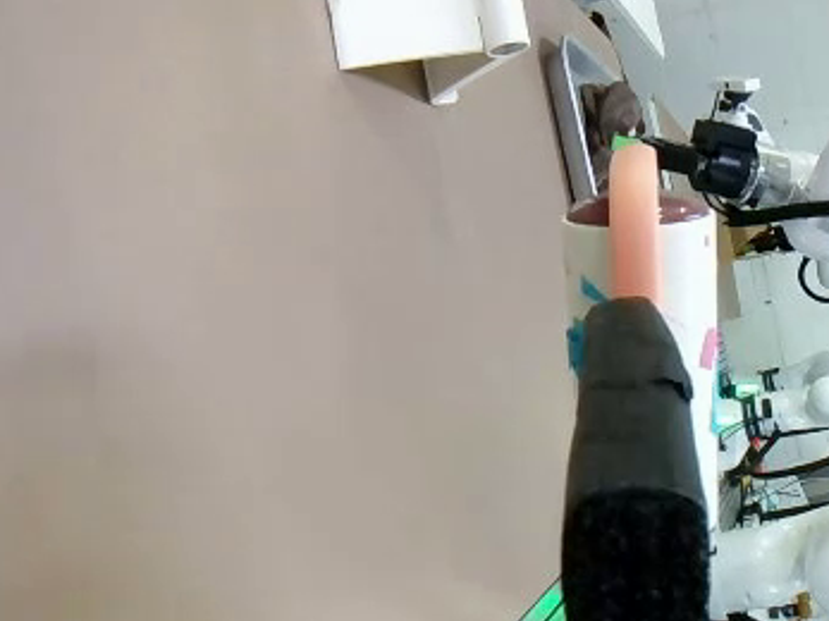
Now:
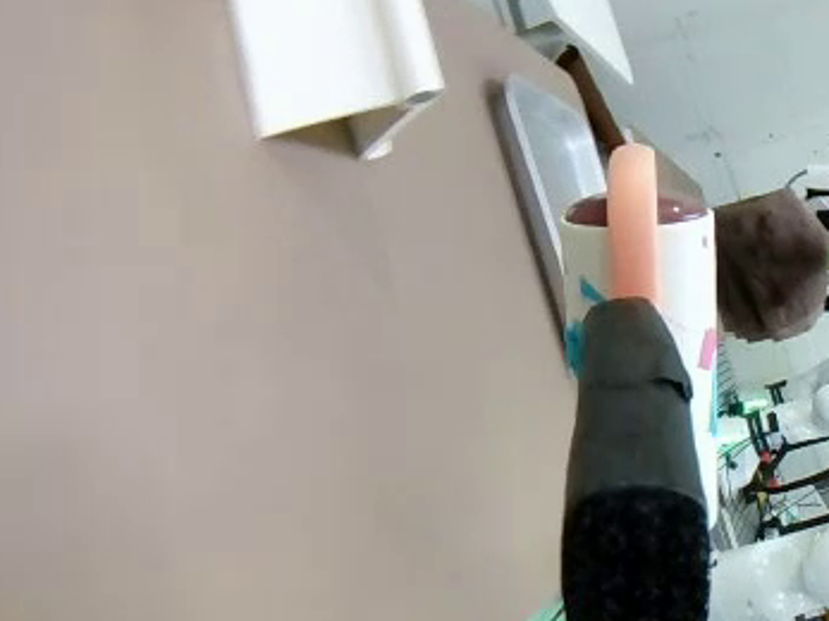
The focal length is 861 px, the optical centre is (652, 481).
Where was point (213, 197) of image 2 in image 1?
[292, 124]
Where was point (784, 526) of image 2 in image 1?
[764, 513]
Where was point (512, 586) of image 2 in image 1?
[534, 550]
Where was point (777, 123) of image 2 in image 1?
[793, 110]
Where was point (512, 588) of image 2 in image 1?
[534, 552]
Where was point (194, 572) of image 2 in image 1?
[250, 512]
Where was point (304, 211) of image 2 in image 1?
[374, 150]
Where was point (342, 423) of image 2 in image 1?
[396, 371]
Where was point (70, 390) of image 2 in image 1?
[142, 310]
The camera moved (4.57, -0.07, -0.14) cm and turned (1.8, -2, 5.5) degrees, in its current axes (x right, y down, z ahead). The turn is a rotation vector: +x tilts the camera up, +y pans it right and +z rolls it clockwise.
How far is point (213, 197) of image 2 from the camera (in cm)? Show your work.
In image 1: (292, 124)
Lens distortion: too large to triangulate
Depth by eye ≈ 39.0 cm
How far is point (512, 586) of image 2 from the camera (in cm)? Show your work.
In image 1: (534, 550)
Lens distortion: small
Without the rotation = (534, 550) rotated by (-1.8, 2, -5.5) degrees = (573, 586)
Parallax in x = 573 - 512 = 61 px
Pixels from centre = 573 - 652 = -79 px
Depth = (focal length × move right - pixels from centre × move ahead) / parallax = (861 × 4.57 - (-79) × (-0.14)) / 61 = (3934.77 - 11.06) / 61 = 3923.71 / 61 = 64.3 cm
